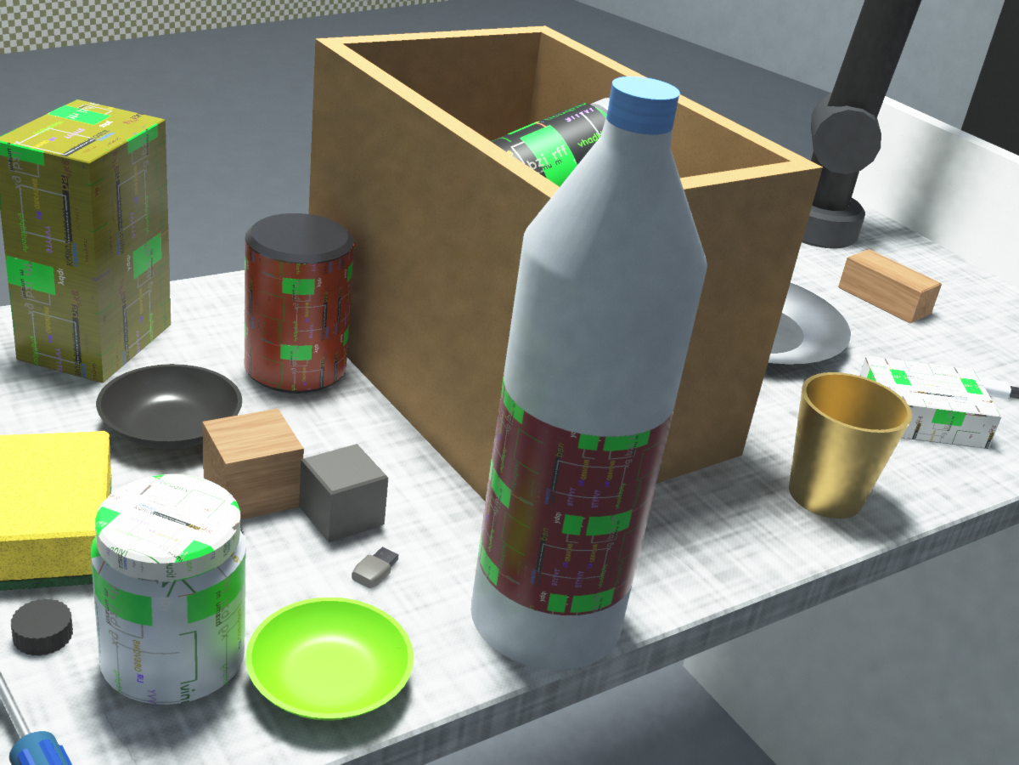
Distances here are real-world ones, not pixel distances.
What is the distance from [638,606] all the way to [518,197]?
0.249 m

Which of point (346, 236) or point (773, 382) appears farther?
point (773, 382)

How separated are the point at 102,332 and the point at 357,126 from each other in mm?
224

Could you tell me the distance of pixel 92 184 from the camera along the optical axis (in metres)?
0.747

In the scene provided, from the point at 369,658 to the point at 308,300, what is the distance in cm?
27.3

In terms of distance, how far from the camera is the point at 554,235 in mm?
533

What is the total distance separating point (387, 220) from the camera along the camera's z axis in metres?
0.794

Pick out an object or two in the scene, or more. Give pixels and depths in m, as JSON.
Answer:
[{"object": "bowl", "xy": [329, 658], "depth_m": 0.624}, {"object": "block", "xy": [343, 492], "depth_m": 0.693}]

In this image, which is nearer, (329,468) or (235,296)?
(329,468)

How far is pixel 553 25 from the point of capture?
4756mm

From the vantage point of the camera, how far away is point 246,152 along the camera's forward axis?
127.15 inches

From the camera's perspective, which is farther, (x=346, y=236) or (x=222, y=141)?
(x=222, y=141)

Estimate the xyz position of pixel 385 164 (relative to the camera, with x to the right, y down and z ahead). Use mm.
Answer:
(-82, -144, 781)

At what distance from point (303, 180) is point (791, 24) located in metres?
2.263

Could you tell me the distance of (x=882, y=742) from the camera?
4.721 feet

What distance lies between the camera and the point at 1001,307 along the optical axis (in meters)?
1.119

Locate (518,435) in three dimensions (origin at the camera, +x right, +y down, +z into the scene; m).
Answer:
(0.004, 0.026, 0.582)

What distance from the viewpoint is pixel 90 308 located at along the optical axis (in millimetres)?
792
